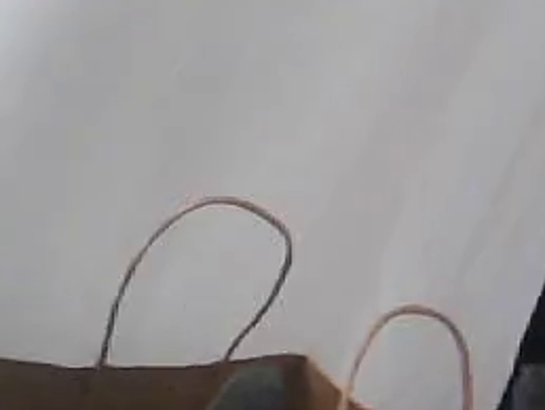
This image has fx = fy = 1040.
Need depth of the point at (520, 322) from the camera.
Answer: Approx. 1120 mm.
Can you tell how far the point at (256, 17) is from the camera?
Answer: Approx. 854 mm.
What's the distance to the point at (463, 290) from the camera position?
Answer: Approx. 1057 mm.
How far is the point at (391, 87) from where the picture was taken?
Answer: Approx. 932 mm.
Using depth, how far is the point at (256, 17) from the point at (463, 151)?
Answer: Approx. 263 mm.
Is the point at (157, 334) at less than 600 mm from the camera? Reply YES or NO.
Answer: NO.
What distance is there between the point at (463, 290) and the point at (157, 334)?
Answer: Approx. 323 mm.
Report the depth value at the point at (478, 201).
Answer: Approx. 1026 mm.
